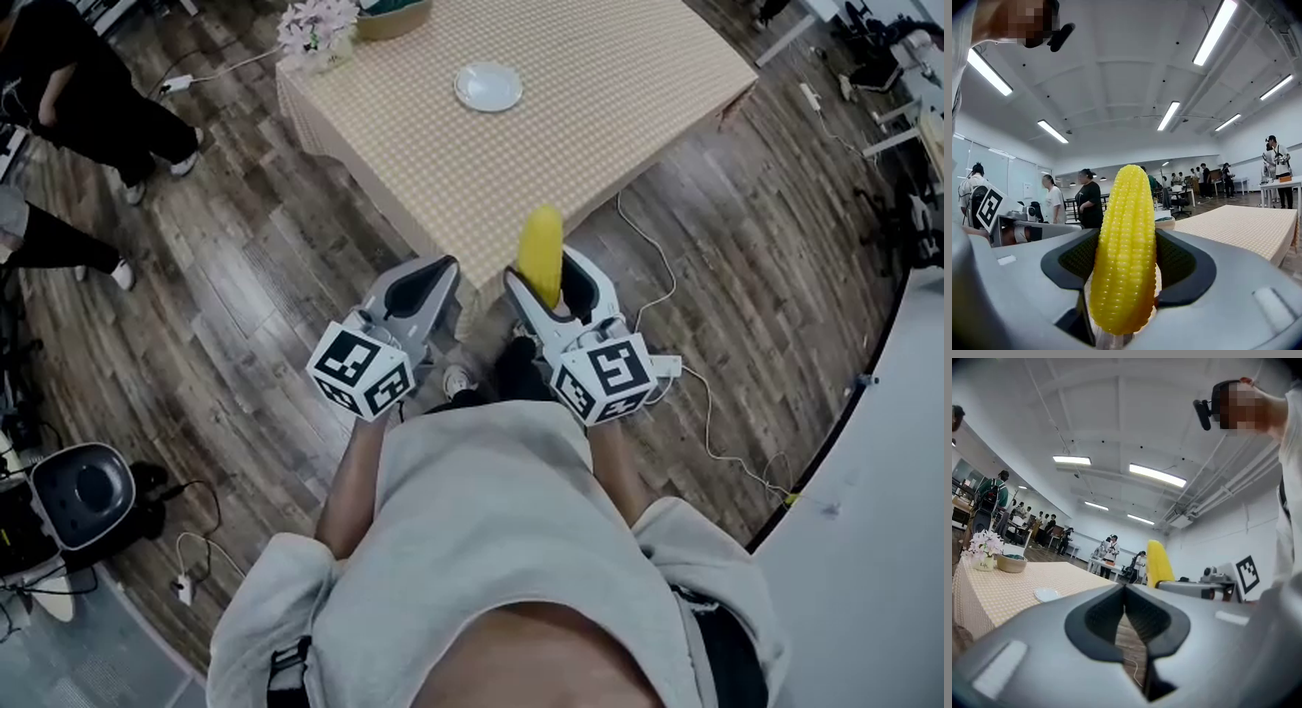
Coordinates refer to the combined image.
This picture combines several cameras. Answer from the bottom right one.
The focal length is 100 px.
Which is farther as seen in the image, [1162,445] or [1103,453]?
[1103,453]

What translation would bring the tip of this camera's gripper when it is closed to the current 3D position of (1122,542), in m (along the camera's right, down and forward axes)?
(-0.230, 0.430, 5.237)

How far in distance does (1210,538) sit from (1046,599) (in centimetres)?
329.4

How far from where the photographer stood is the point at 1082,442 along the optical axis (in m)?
2.31

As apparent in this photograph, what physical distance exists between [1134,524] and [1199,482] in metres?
3.62

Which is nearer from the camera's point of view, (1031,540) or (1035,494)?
(1031,540)

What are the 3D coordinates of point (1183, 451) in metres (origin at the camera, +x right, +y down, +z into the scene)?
(1.324, -1.877, 1.861)

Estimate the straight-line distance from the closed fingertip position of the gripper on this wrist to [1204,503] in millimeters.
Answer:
2764

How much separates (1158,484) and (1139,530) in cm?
286.2

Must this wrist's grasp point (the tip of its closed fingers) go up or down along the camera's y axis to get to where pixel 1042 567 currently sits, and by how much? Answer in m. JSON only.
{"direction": "down", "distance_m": 0.254}

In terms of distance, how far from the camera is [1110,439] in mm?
2090

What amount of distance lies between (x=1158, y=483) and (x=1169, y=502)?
3.081 ft

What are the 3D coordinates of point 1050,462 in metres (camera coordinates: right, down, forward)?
(-2.885, -2.737, 2.904)

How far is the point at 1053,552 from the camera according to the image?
4.09 m

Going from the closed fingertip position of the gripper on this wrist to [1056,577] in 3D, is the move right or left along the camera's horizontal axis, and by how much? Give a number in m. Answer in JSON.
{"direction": "left", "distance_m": 0.560}

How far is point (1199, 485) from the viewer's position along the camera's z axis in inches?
99.90

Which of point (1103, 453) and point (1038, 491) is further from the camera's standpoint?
point (1038, 491)

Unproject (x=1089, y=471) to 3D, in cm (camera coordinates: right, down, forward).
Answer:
(-133.6, -224.1, 329.4)

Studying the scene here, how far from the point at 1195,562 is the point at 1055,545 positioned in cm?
632.7

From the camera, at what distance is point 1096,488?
4211mm

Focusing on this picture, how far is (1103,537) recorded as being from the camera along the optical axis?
5.29 m

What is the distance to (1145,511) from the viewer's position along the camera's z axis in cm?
478.6

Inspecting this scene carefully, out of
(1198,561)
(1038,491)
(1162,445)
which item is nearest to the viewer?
(1162,445)

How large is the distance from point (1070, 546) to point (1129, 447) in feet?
16.78

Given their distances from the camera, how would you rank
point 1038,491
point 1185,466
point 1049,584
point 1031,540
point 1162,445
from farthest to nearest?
point 1031,540
point 1038,491
point 1185,466
point 1162,445
point 1049,584

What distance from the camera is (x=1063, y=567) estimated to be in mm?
1049

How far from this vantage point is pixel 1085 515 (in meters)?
5.37
